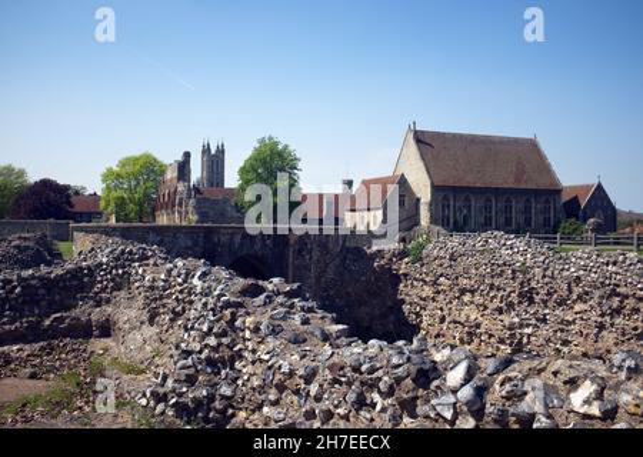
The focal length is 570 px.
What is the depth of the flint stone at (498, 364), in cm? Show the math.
Endpoints: (483, 370), (513, 359)
Real span ≈ 43.6 cm
Span in the image = sqrt((513 - 483)^2 + (370 - 359)^2) = 32 px
Depth = focal length * real span / span in the image = 570 * 43.6 / 32 = 776.6 cm
